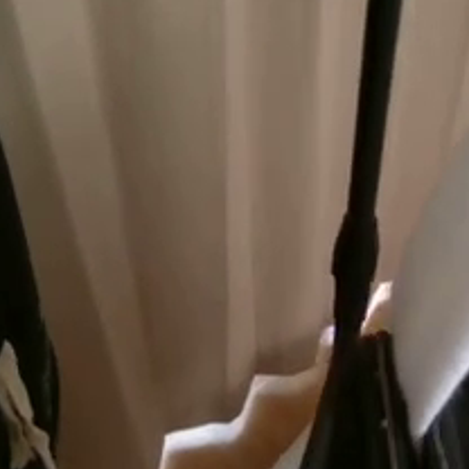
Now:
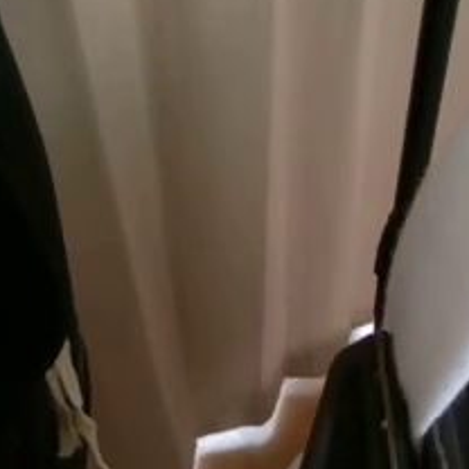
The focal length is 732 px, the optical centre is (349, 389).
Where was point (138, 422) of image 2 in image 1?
[106, 427]
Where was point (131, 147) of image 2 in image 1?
[86, 145]
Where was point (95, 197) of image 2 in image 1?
[49, 197]
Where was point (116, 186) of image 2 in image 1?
[71, 185]
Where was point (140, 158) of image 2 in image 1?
[96, 157]
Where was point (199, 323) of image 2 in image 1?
[165, 325]
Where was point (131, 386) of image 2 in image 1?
[97, 390]
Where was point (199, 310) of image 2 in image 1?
[165, 311]
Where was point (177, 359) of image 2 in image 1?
[143, 362]
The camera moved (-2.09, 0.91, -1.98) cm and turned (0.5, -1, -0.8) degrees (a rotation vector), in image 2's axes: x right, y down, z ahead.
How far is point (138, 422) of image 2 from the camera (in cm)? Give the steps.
In image 1: (106, 427)
Lens distortion: small
Corrected for the turn = (106, 427) rotated by (-0.5, 1, 0.8) degrees = (119, 430)
Shift in x = 119 - 138 = -19 px
Pixels from centre = 119 - 349 = -230 px
Depth = (focal length * move right - pixels from centre * move ahead) / shift = (732 * (-2.09) - (-230) * (-1.98)) / (-19) = (-1529.88 - 455.4) / (-19) = -1985.28 / (-19) = 104.5 cm
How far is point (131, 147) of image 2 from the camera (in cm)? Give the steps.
In image 1: (86, 145)
Lens distortion: small
Corrected for the turn = (86, 145) rotated by (-0.5, 1, 0.8) degrees = (104, 150)
Shift in x = 104 - 131 = -27 px
Pixels from centre = 104 - 349 = -245 px
Depth = (focal length * move right - pixels from centre * move ahead) / shift = (732 * (-2.09) - (-245) * (-1.98)) / (-27) = (-1529.88 - 485.1) / (-27) = -2014.98 / (-27) = 74.6 cm
